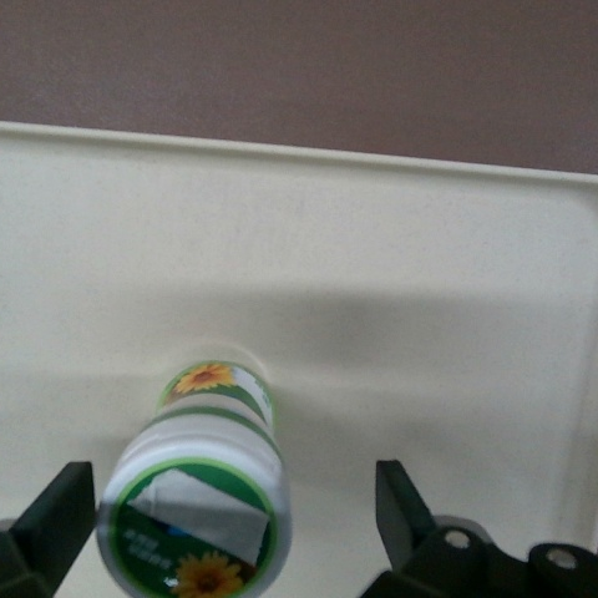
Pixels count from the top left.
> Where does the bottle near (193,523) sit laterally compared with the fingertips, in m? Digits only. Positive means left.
+0.009
